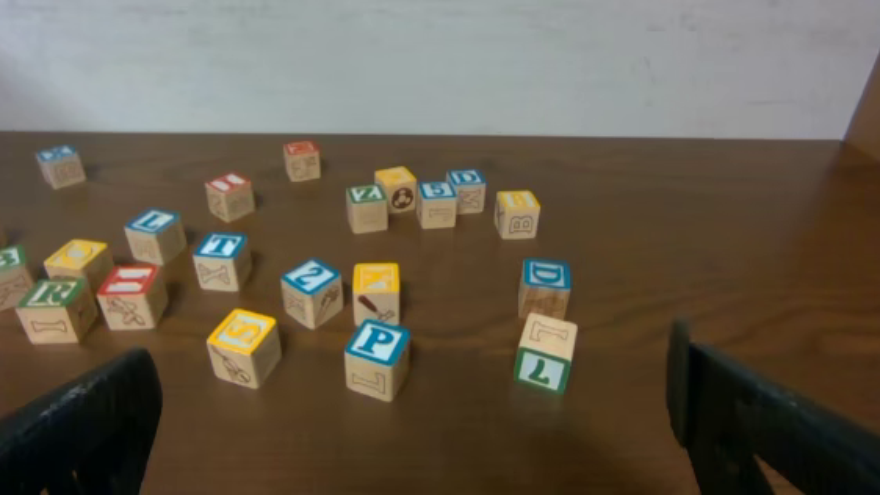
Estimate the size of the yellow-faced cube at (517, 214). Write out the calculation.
True span ~ 4.0 cm
Endpoints: (517, 191), (517, 238)
Apparent span = 238 - 191 = 47 px
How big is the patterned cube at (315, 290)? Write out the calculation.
True span ~ 4.3 cm
Endpoints: (287, 310), (339, 275)
Apparent span = sqrt((339 - 287)**2 + (310 - 275)**2) = 63 px
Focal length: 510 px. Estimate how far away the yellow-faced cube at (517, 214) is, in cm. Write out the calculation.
Distance = focal length * true span / apparent span = 510 * 4.0 / 47 = 43.4 cm
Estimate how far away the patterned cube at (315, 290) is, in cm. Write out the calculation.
Distance = focal length * true span / apparent span = 510 * 4.3 / 63 = 34.8 cm
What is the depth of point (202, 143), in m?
0.596
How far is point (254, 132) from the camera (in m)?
0.622
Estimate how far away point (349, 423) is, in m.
0.282
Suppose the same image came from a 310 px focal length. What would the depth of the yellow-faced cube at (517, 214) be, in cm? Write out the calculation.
Distance = focal length * true span / apparent span = 310 * 4.0 / 47 = 26.4 cm
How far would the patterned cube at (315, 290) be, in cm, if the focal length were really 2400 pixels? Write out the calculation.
Distance = focal length * true span / apparent span = 2400 * 4.3 / 63 = 163.8 cm
